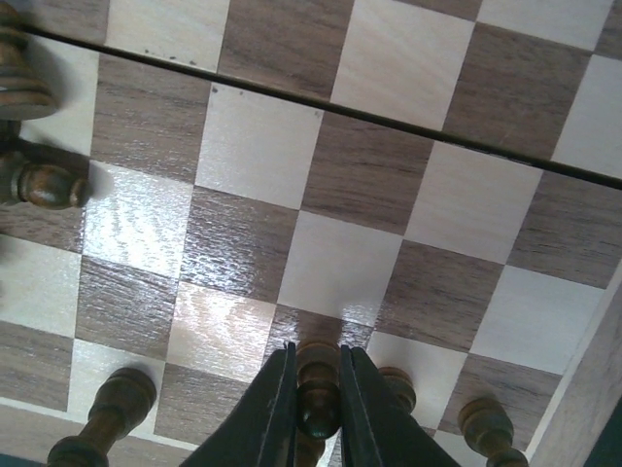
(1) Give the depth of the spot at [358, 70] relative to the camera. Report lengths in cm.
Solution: roughly 9.8 centimetres
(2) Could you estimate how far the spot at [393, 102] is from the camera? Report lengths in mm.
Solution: roughly 99 millimetres
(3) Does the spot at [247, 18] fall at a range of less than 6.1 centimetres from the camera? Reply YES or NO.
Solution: NO
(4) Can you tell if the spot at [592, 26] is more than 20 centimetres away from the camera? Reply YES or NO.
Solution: NO
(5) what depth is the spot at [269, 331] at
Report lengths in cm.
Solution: roughly 11.8 centimetres
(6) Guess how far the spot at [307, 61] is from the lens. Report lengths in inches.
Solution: roughly 3.9 inches
